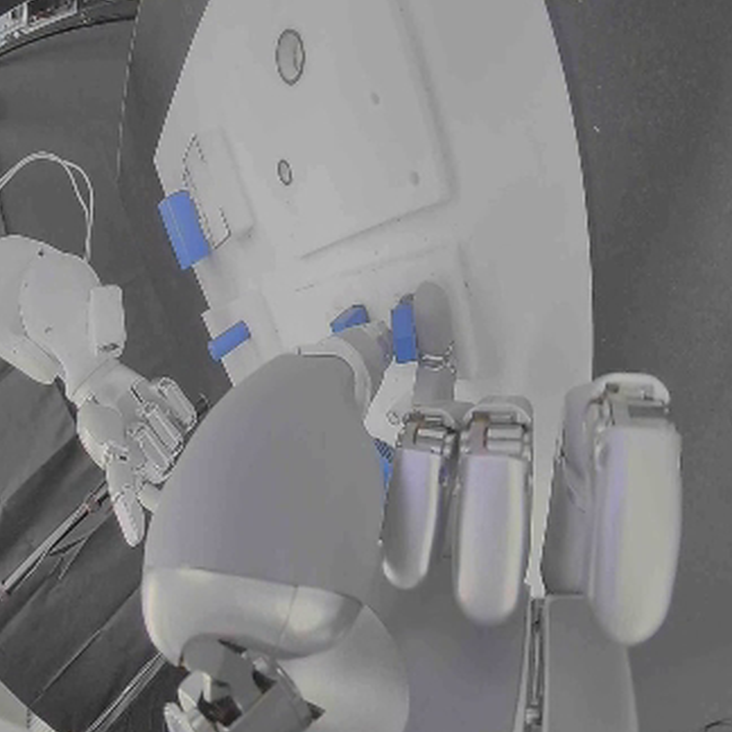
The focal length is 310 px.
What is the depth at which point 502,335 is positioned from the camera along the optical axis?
0.411 feet

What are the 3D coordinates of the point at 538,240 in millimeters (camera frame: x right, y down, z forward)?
(64, -37, 99)

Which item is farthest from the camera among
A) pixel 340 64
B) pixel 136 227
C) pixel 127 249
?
pixel 127 249

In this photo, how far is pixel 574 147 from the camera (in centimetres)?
7.7

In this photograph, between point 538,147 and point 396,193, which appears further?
point 396,193

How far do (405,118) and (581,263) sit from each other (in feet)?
0.26

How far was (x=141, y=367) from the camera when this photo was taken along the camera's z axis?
0.83 meters

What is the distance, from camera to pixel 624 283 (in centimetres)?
8.7

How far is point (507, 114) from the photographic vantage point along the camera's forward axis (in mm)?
86

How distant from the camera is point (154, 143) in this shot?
11.31 inches

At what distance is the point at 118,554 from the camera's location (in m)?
0.78

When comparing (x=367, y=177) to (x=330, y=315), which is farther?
(x=330, y=315)

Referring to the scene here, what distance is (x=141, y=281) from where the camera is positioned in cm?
82.8

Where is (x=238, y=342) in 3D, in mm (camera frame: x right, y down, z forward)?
(-115, -17, 259)

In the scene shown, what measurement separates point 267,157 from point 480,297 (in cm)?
13.6

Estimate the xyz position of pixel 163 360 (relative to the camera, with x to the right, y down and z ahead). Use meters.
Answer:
(-0.678, -0.016, 0.890)

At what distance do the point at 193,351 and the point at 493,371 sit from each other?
1.855 feet

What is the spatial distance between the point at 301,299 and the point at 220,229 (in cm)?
8.2

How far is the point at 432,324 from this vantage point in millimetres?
125

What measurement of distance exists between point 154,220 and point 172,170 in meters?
0.18

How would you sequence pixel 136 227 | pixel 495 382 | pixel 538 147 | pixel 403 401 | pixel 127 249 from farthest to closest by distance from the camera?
1. pixel 127 249
2. pixel 136 227
3. pixel 403 401
4. pixel 495 382
5. pixel 538 147

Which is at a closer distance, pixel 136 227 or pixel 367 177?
pixel 367 177

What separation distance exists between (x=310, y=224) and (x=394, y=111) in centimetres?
7.3
